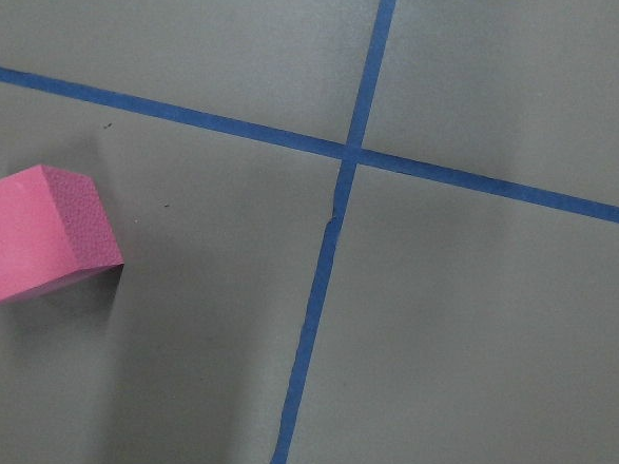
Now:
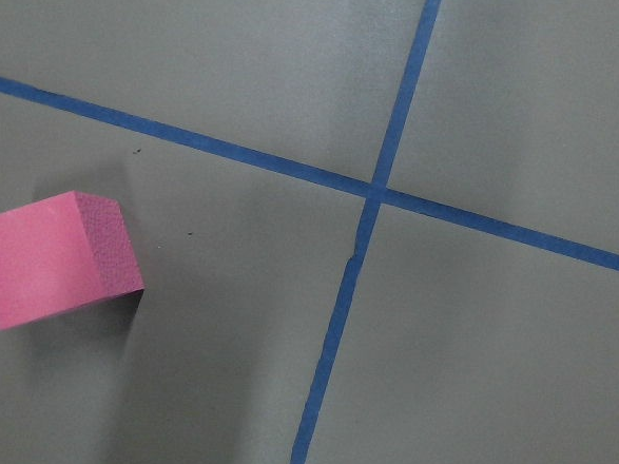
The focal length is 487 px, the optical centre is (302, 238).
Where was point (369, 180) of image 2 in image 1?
[344, 142]
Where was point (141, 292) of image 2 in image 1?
[121, 267]
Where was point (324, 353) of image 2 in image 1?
[307, 318]
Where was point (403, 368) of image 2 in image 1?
[387, 329]
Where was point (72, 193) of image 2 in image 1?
[39, 167]
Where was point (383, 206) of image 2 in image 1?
[359, 167]
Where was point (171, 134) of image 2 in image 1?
[141, 106]
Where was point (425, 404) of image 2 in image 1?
[411, 363]
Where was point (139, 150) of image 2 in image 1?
[110, 124]
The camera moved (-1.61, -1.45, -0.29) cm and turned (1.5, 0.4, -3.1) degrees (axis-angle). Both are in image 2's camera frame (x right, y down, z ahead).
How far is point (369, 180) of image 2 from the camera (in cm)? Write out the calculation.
In image 1: (344, 142)
Lens distortion: small
With the camera's turn undone = (344, 142) rotated by (-1.5, -0.4, 3.1) degrees = (345, 158)
Disparity in x = 345 - 369 = -24 px
Pixels from centre = 345 - 302 = 43 px
Depth = (focal length * move right - pixels from centre * move ahead) / disparity = (487 * (-1.61) - 43 * (-0.29)) / (-24) = (-784.07 - (-12.47)) / (-24) = -771.6 / (-24) = 32.1 cm
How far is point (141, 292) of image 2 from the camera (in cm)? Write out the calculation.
In image 1: (121, 267)
Lens distortion: small
With the camera's turn undone = (121, 267) rotated by (-1.5, -0.4, 3.1) degrees = (115, 270)
Disparity in x = 115 - 141 = -26 px
Pixels from centre = 115 - 302 = -187 px
Depth = (focal length * move right - pixels from centre * move ahead) / disparity = (487 * (-1.61) - (-187) * (-0.29)) / (-26) = (-784.07 - 54.23) / (-26) = -838.3 / (-26) = 32.2 cm
